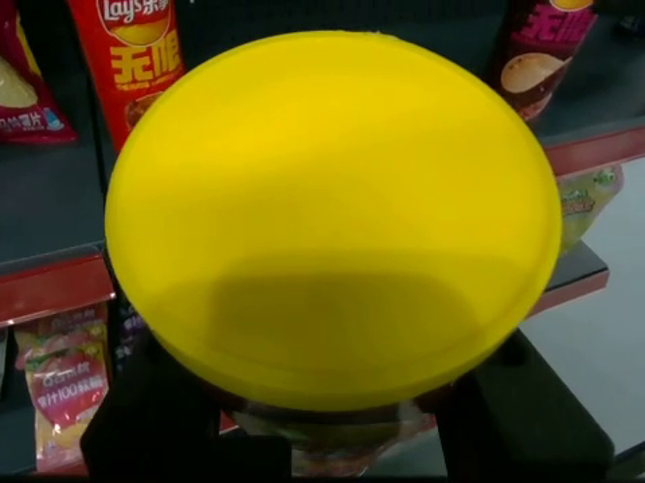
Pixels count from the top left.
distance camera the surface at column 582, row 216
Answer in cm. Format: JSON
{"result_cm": 87.3}
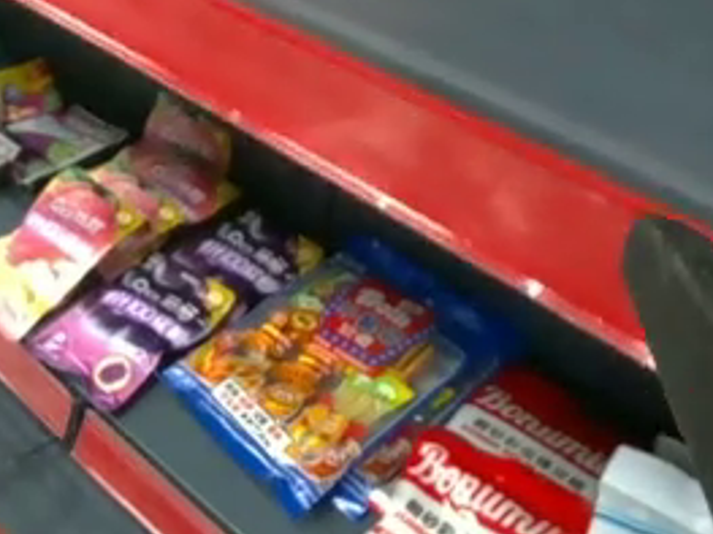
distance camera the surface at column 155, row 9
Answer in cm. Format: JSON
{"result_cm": 35.7}
